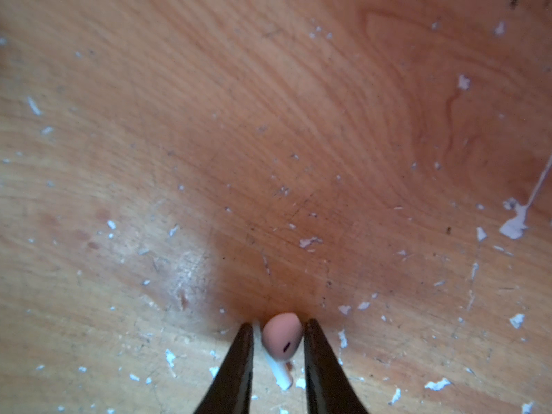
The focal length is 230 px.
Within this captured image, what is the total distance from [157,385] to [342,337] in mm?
83

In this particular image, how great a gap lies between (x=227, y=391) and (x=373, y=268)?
65 millimetres

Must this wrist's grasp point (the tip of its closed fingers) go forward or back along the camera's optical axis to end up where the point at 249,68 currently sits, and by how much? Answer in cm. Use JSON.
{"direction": "back", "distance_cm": 2.1}

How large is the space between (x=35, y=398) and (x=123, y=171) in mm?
104

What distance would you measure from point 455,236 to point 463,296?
0.027 meters

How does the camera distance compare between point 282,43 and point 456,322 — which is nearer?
point 282,43

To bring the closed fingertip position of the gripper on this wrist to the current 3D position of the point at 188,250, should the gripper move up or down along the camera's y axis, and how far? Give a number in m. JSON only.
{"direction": "up", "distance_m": 0.032}

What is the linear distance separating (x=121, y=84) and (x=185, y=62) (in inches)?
0.86

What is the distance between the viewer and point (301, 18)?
0.072 metres

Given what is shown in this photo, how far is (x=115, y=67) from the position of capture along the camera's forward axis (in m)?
0.074

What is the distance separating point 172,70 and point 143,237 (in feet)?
0.184

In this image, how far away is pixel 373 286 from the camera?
9.6cm

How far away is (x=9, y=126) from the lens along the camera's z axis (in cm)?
7.7

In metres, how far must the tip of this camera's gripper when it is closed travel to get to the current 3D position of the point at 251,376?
0.017

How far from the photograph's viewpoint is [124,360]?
0.101 meters

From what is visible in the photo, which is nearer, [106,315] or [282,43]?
[282,43]

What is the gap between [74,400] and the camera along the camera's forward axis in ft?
0.343

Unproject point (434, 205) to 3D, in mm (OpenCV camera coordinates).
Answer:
(62, -1, 89)

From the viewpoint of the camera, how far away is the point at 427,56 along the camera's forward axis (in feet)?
0.249

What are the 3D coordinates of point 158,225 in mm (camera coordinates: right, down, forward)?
(-43, 6, 87)

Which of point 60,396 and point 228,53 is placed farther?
point 60,396

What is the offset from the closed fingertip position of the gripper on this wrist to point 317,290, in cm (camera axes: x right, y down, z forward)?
(1.6, -1.6, 0.0)

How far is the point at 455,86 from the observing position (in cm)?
7.9

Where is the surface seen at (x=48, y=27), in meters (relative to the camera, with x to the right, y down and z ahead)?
(-0.069, -0.051, 0.070)

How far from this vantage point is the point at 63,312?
9.4 cm
